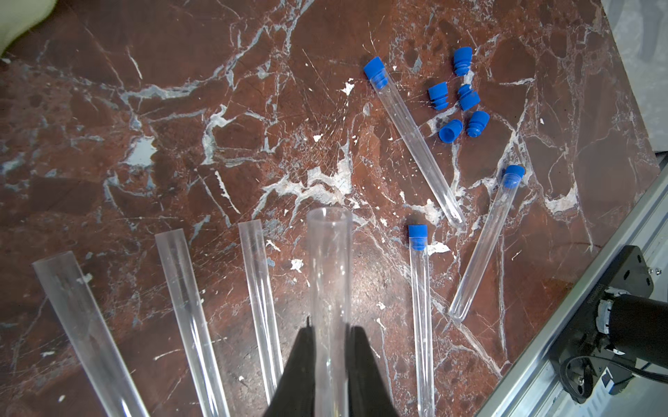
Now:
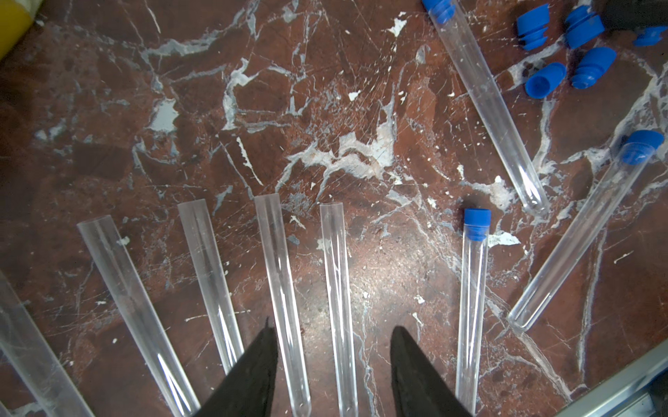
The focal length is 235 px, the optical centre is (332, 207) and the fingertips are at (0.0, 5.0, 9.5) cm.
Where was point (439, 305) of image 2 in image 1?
[397, 309]
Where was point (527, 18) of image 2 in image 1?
[435, 89]
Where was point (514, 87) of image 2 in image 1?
[431, 134]
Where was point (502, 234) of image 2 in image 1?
[437, 244]
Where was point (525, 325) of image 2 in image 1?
[461, 317]
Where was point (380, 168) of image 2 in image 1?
[341, 195]
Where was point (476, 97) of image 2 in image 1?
[408, 141]
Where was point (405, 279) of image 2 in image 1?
[368, 289]
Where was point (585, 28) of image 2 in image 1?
[470, 98]
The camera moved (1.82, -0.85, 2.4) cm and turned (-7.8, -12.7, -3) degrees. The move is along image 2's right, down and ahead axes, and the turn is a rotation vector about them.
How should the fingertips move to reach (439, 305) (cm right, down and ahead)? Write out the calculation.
Match in image 1: (397, 309)
Lens distortion: small, but non-square pixels can throw off triangulation
Estimated depth: about 17.5 cm
Right of the camera: about 8.0 cm
Down from the camera: about 6.9 cm
From the fingertips = (right, down, depth) - fingertips = (8.0, 6.9, 17.5) - (0.0, 5.0, 9.5) = (8.0, 1.9, 8.0) cm
Is that point where the fingertips would close? no
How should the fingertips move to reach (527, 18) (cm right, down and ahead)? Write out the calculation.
Match in image 1: (435, 89)
Lens distortion: small, but non-square pixels can throw off triangulation
Estimated depth: about 14.8 cm
Right of the camera: about 12.3 cm
Down from the camera: about -11.2 cm
From the fingertips = (right, down, depth) - fingertips = (12.3, -11.2, 14.8) - (0.0, 5.0, 9.5) = (12.3, -16.2, 5.3) cm
Is that point where the fingertips would close? no
